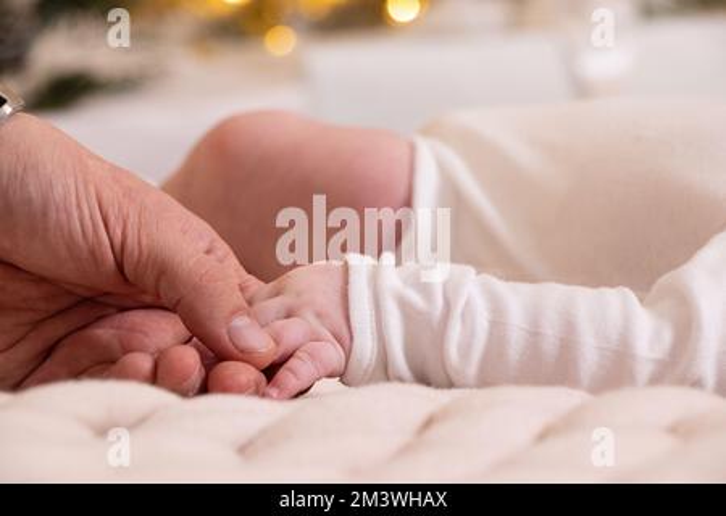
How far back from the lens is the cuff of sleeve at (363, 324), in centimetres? around 66.5 cm
